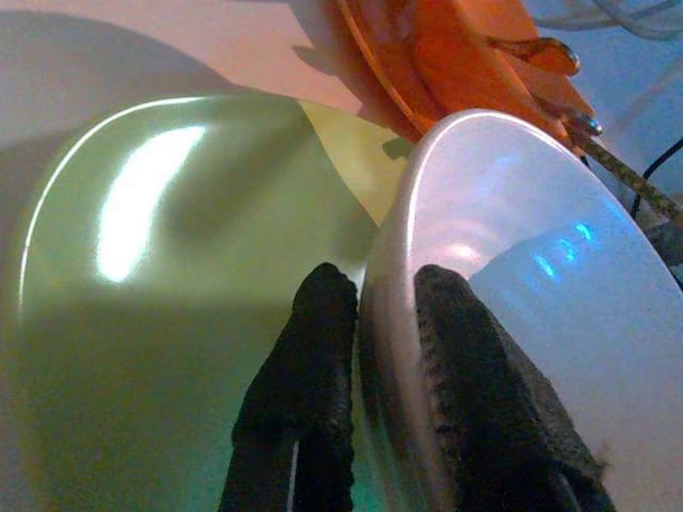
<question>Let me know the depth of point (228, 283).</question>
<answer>12.7 centimetres</answer>
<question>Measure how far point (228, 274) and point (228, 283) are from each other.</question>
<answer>0.3 centimetres</answer>
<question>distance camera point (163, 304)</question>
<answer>11.2 centimetres</answer>
